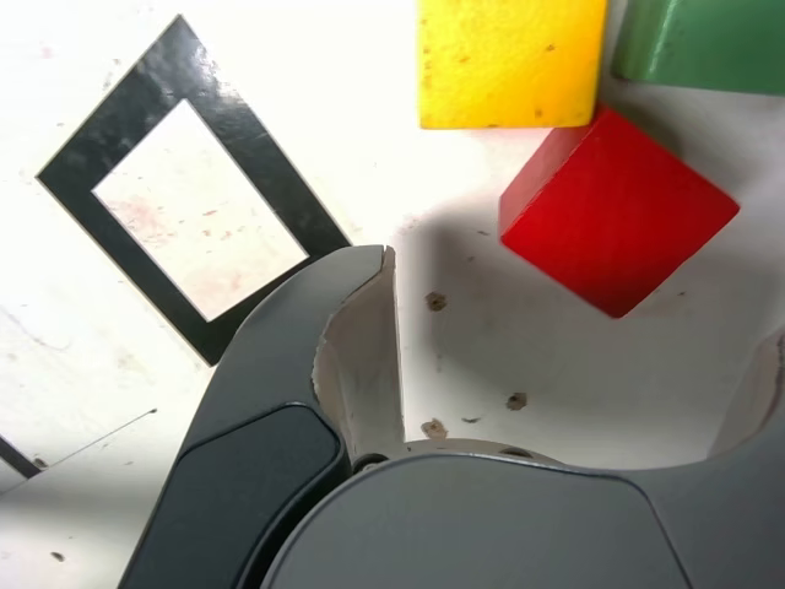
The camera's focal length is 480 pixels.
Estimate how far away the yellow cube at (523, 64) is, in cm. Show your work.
Physical size ~ 3.9 cm
Opposite edges: (420, 64), (599, 64)
Apparent size = 599 - 420 = 179 px
Depth = focal length * physical size / apparent size = 480 * 3.9 / 179 = 10.5 cm
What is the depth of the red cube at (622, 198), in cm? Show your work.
Physical size ~ 3.8 cm
Opposite edges: (561, 282), (661, 147)
Apparent size = sqrt((661 - 561)**2 + (282 - 147)**2) = 168 px
Depth = focal length * physical size / apparent size = 480 * 3.8 / 168 = 10.9 cm
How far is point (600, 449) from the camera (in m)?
0.198
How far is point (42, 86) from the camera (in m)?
0.175
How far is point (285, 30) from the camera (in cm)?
14.8
